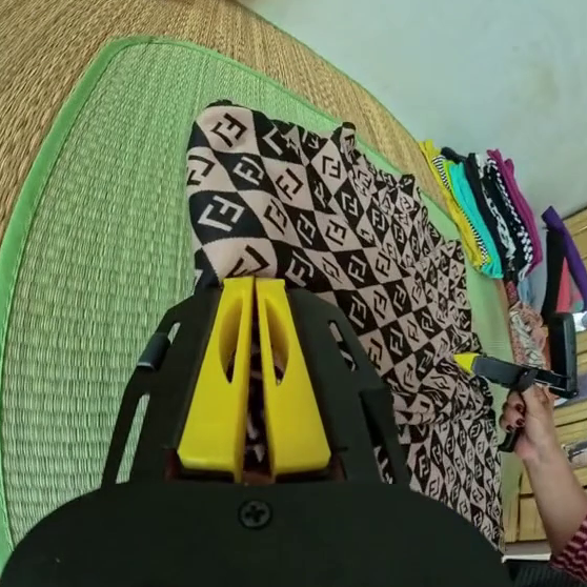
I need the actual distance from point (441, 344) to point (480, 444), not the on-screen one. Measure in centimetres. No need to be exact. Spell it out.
Eighteen centimetres
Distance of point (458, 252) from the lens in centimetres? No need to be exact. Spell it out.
Fifty-one centimetres
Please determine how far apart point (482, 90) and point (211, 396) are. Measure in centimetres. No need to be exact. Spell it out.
Ninety-seven centimetres
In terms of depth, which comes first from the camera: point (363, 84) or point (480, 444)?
Point (480, 444)
